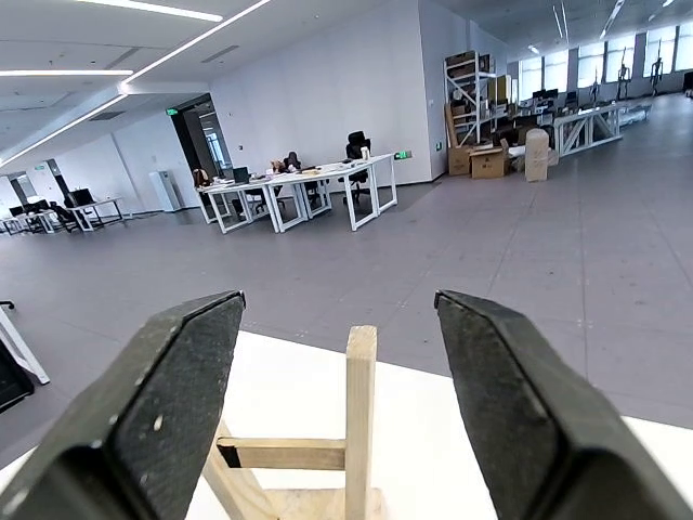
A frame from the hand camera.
Query: How far does the surface at (79, 466) lie from the point of view of this shot (centimeters)? Number only.
Result: 5.0
Query: distance from camera to the surface at (352, 473) (centimeters)? Number only.
Result: 17.9
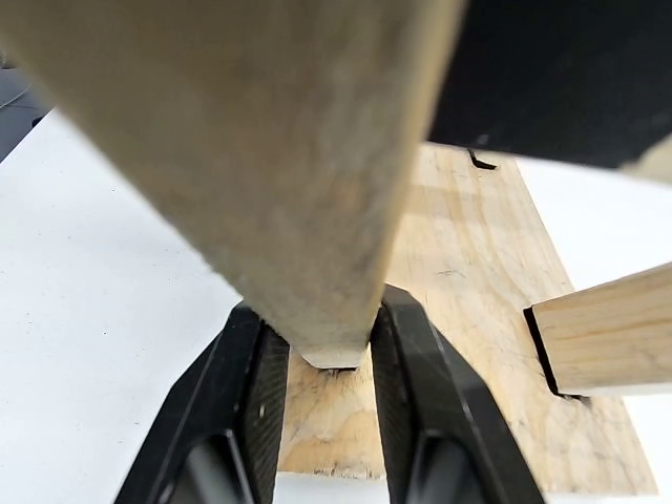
Query: How far does the surface at (545, 424) lie from the point of view of this shot (centimeters)? Number only.
Result: 13.0
Query: distance from camera to the surface at (539, 22) (centimeters)? Number only.
Result: 3.5
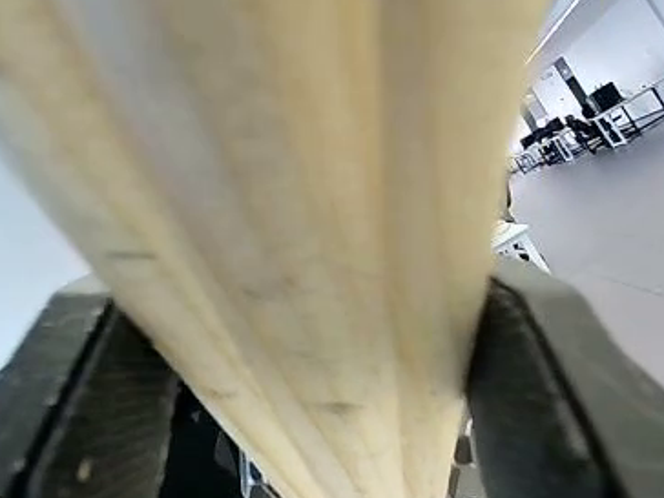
Query: How far does the surface at (176, 35) lie from the point of view of this shot (centimeters)? Number only.
Result: 4.1
Query: distance from camera to the surface at (404, 258) (centimeters)? Number only.
Result: 6.2
